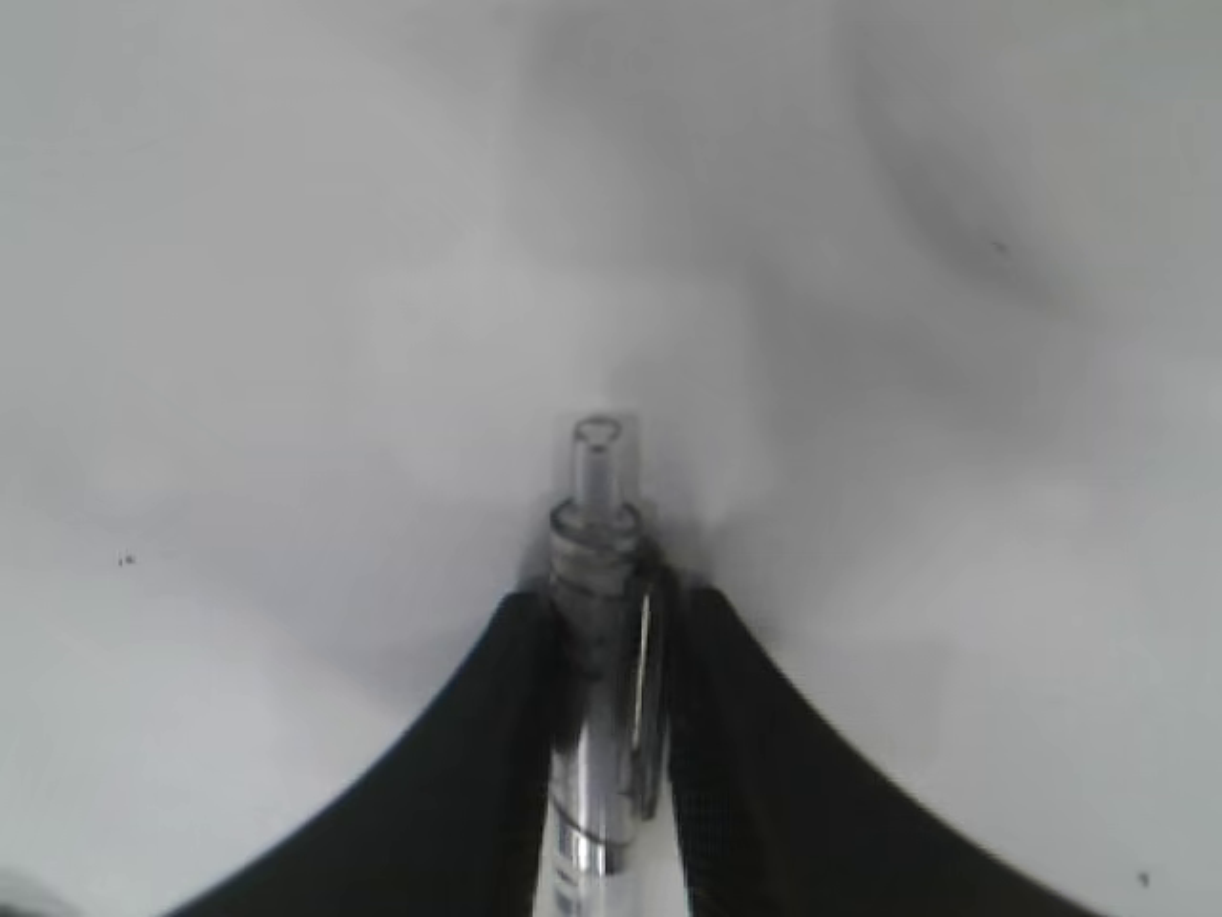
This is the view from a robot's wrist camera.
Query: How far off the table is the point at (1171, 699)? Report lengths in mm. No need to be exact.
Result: 0 millimetres.
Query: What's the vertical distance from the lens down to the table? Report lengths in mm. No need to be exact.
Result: 100 millimetres.
